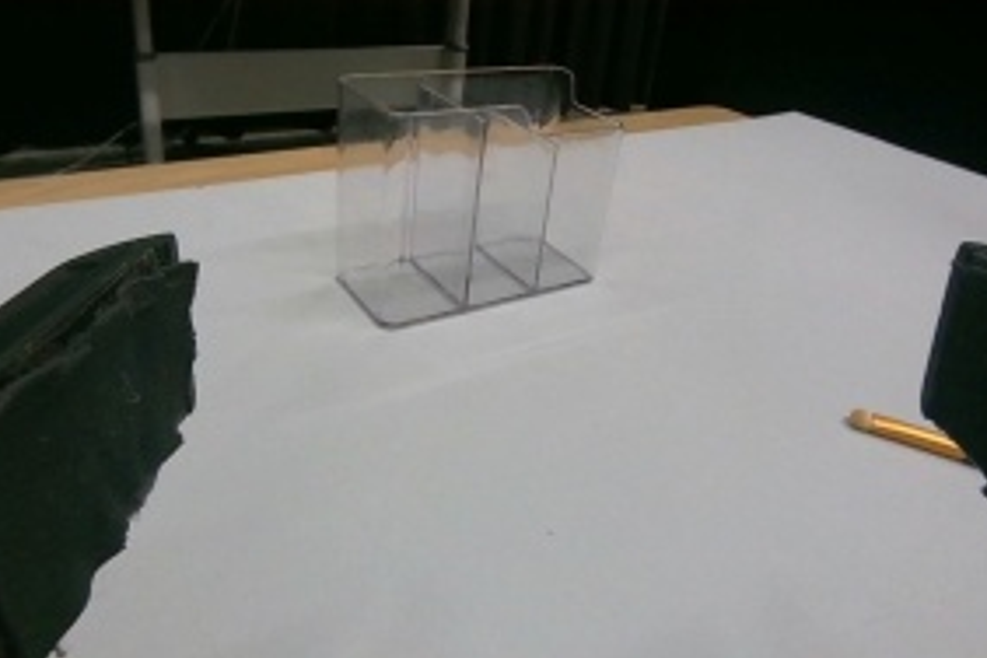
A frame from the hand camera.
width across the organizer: 132 millimeters
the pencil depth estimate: 314 millimeters
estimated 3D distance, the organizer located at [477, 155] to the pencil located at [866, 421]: 197 millimeters
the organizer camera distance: 330 millimeters
